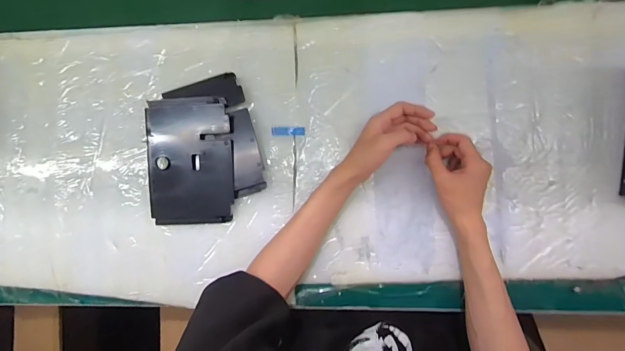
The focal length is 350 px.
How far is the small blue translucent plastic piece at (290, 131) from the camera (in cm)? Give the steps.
Edge pixels: (271, 131), (305, 131)
Actual size: about 5.0 cm
Size in the image = 305 - 271 = 34 px
Depth = focal length * actual size / size in the image = 350 * 5.0 / 34 = 51.5 cm
